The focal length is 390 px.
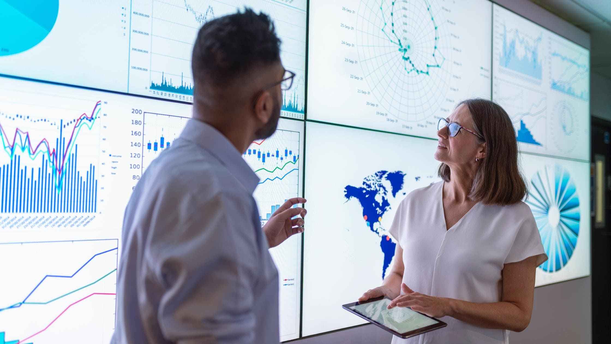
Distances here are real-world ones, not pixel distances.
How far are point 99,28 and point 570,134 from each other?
3.56m

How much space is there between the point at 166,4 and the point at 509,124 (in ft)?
4.28

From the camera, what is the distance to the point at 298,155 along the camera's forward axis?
172 cm

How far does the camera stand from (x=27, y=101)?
3.72ft

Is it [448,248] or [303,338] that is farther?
[303,338]

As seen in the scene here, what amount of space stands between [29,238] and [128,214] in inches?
25.7

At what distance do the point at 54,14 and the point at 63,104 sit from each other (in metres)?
0.27

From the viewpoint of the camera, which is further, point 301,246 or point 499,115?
point 301,246

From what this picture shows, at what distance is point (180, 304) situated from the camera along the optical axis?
548mm

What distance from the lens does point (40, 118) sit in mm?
1155

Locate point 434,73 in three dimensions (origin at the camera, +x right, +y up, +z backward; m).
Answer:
(0.76, 0.58, -2.31)

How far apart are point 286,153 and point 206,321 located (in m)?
1.19

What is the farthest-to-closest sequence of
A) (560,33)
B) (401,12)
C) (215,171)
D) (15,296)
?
(560,33) → (401,12) → (15,296) → (215,171)

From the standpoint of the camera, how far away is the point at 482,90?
8.49 feet

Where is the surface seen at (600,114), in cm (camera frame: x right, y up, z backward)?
(333, 65, -445)

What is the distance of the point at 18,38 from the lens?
112cm

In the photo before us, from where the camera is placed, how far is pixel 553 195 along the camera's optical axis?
3082 millimetres

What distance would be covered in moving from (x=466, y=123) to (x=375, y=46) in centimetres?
76

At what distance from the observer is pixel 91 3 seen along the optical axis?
124cm

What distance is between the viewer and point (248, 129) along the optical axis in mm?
731

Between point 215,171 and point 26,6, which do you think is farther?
point 26,6

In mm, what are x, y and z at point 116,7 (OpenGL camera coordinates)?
(-616, 537, -1283)

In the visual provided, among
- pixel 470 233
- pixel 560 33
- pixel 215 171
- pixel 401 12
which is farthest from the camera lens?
pixel 560 33
